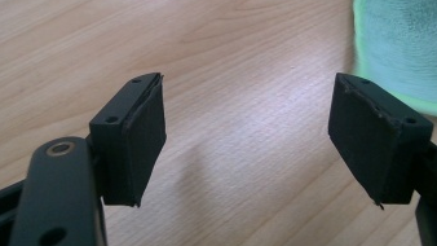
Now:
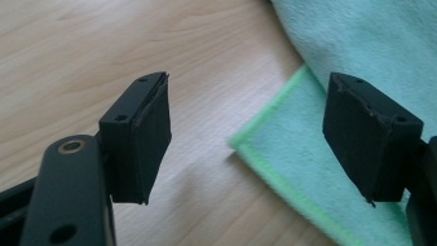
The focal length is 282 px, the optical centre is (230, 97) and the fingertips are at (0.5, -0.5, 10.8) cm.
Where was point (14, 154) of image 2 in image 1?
[86, 128]
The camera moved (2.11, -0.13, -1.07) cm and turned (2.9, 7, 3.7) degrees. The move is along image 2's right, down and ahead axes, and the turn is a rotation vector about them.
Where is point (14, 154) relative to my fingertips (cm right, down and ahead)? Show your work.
Same point in image 1: (86, 128)
Lens distortion: small
With the camera's turn undone = (86, 128) rotated by (-2.9, -7, -3.7) degrees = (41, 157)
Disparity in x = 41 - 14 = 27 px
Pixels from centre = 41 - 230 = -189 px
Depth = (focal length * move right - pixels from centre * move ahead) / disparity = (282 * 2.11 - (-189) * (-1.07)) / 27 = (595.02 - 202.23) / 27 = 392.79 / 27 = 14.5 cm
Right of the camera = (x - centre x) * depth / focal length = (14 - 230) * 14.5 / 282 = -11.1 cm
Down from the camera = (y - centre y) * depth / focal length = (154 - 97) * 14.5 / 282 = 2.9 cm
From the fingertips = (right, down, depth) - fingertips = (-11.1, 2.9, 14.5) - (0.5, -0.5, 10.8) = (-11.6, 3.4, 3.7) cm
Between the fingers? no
